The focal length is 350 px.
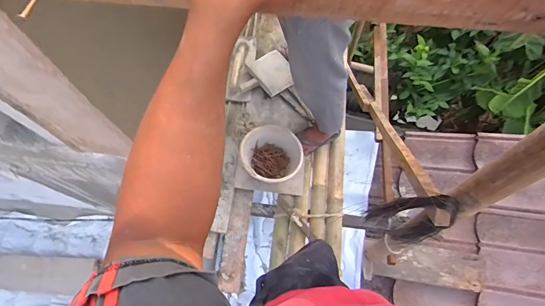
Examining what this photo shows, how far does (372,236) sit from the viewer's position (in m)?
2.033

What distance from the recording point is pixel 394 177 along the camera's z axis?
2.115 metres

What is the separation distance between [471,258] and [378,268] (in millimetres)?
483

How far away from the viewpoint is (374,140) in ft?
7.182

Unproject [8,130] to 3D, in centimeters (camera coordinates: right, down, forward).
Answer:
(-80.1, -6.9, 107.0)

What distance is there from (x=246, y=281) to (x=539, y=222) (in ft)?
5.395

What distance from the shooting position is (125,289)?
0.807 feet

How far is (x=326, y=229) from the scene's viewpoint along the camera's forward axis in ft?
4.998

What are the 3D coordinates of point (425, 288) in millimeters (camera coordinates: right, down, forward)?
(809, 716, 1862)

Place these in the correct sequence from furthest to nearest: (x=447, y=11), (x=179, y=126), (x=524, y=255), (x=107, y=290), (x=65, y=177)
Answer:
(x=524, y=255)
(x=65, y=177)
(x=447, y=11)
(x=179, y=126)
(x=107, y=290)

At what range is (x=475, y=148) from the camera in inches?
83.19

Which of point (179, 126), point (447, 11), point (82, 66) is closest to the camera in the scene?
point (179, 126)

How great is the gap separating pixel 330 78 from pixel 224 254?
842mm

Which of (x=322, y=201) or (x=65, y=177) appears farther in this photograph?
(x=322, y=201)

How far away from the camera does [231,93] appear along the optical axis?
1.728 meters

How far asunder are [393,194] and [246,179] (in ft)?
3.096

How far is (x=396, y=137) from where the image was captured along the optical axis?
4.901 feet

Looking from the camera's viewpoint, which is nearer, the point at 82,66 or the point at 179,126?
the point at 179,126

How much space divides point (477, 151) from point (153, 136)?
2302 mm

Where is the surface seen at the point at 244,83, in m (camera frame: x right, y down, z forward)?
(-0.138, -0.337, 1.712)

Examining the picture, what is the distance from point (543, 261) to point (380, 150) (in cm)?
98.9

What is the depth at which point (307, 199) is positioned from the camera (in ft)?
5.196
